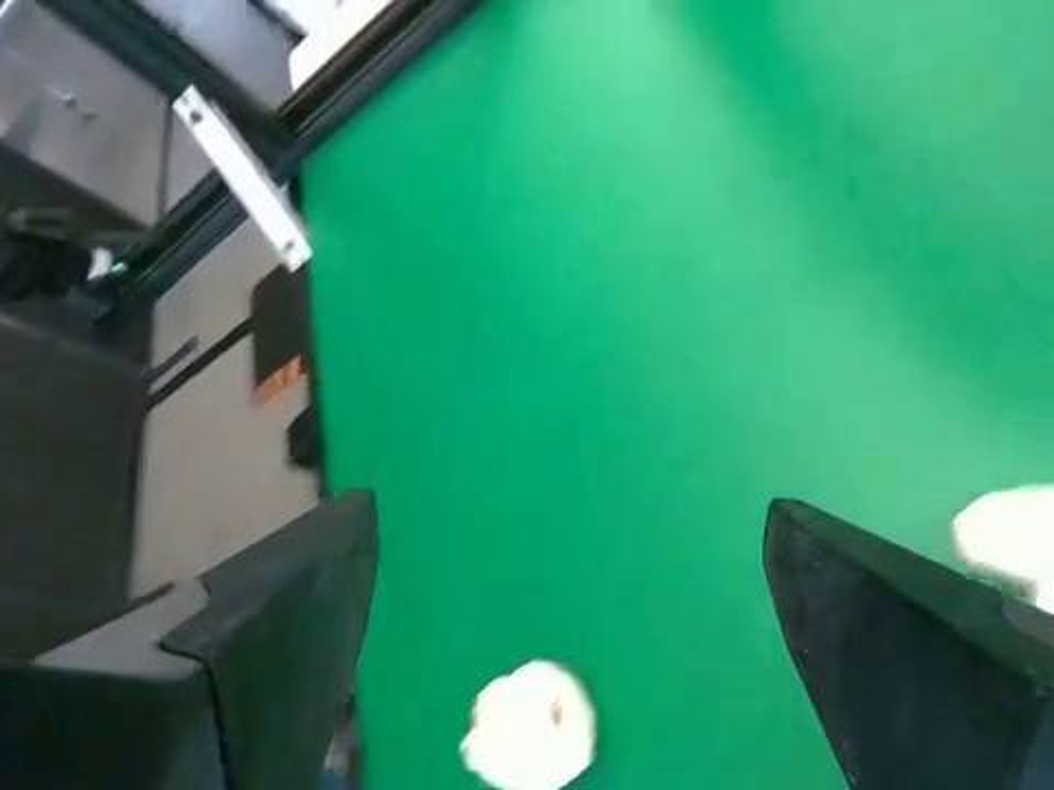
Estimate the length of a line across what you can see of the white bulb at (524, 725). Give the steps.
True size ≈ 4.6 cm
Endpoints: (473, 725), (593, 725)
Size in the image = 593 − 473 = 120 px
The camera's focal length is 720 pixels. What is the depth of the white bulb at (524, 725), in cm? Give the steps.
Depth = focal length × true size / size in the image = 720 × 4.6 / 120 = 27.6 cm
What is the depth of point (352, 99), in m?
0.579
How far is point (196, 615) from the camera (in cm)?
6.6
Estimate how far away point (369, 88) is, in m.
0.574
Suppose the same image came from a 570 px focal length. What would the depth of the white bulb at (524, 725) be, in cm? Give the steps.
Depth = focal length × true size / size in the image = 570 × 4.6 / 120 = 21.9 cm
